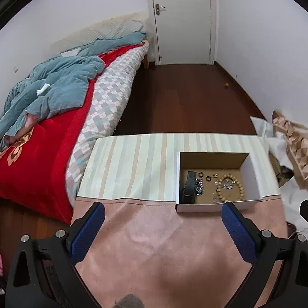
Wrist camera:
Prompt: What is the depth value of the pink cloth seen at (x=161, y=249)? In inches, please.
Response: 10.3 inches

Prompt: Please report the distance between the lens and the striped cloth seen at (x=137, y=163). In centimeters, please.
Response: 40.1 centimeters

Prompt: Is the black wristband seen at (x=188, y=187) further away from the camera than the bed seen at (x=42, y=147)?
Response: no

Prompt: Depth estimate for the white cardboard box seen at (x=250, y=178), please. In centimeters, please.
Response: 28.6 centimeters

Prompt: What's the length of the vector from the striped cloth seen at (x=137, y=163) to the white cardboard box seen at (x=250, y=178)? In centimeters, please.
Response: 29.7 centimeters

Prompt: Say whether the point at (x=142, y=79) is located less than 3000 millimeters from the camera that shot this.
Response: yes

